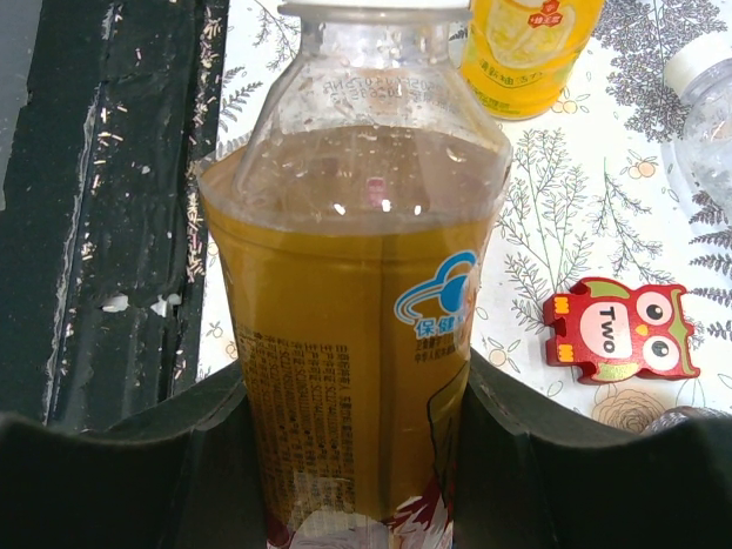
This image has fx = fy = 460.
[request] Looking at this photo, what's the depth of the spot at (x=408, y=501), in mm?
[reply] 99 millimeters
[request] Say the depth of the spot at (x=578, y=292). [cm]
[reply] 24.8 centimeters
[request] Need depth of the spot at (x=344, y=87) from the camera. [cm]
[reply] 7.3 centimeters
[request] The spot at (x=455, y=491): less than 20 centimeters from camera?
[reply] yes
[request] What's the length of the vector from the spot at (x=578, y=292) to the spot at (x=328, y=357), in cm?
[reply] 21.0 centimeters
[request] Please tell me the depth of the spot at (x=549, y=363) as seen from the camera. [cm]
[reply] 24.4 centimeters
